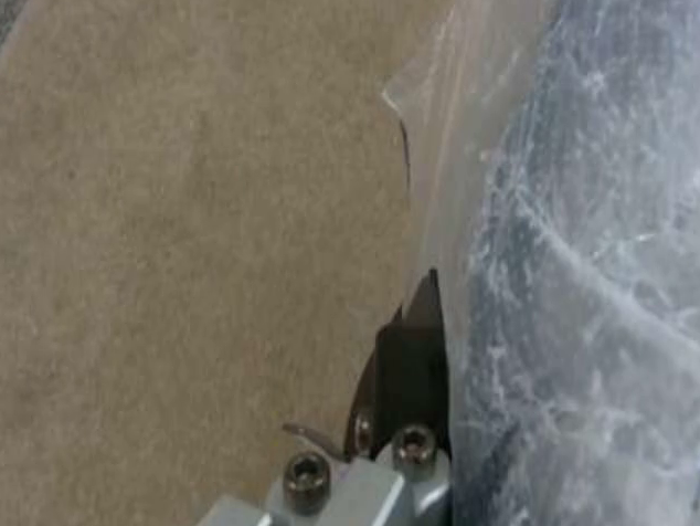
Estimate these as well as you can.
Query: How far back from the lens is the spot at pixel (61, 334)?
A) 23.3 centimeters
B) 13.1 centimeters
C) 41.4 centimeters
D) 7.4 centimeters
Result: C) 41.4 centimeters
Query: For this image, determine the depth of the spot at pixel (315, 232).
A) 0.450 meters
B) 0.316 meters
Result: A) 0.450 meters
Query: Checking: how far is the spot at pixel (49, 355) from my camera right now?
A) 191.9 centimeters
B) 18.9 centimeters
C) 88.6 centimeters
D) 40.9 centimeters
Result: D) 40.9 centimeters
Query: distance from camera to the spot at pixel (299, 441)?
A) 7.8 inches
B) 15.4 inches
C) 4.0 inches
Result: B) 15.4 inches
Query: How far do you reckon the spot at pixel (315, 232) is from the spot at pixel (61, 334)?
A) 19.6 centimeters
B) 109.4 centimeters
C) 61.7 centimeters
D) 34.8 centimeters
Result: A) 19.6 centimeters
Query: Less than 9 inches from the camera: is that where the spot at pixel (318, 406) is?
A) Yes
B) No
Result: B) No
